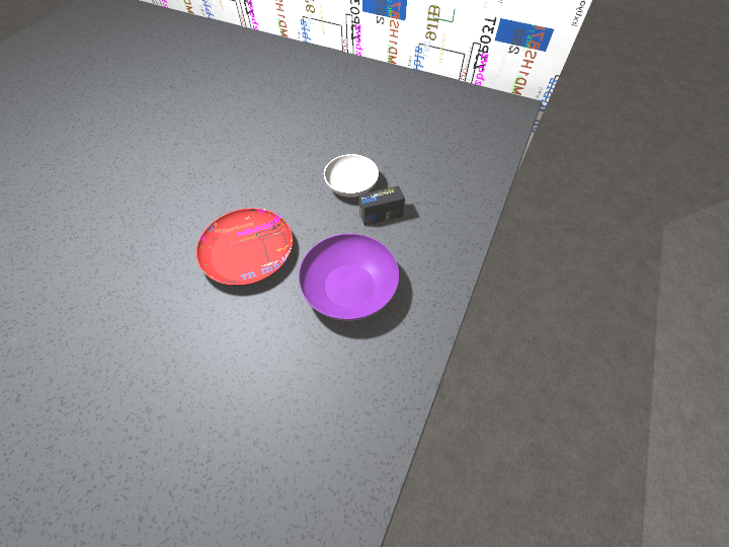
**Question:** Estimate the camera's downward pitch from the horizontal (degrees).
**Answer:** 58°

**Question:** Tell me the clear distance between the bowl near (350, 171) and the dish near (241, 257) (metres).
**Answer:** 0.09 m

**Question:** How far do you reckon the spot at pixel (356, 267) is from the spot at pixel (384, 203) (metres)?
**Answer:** 0.11 m

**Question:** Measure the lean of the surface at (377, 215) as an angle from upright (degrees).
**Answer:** 0°

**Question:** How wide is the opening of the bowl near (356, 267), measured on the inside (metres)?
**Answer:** 0.13 m

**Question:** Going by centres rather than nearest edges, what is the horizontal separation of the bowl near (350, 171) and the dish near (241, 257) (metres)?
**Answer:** 0.21 m

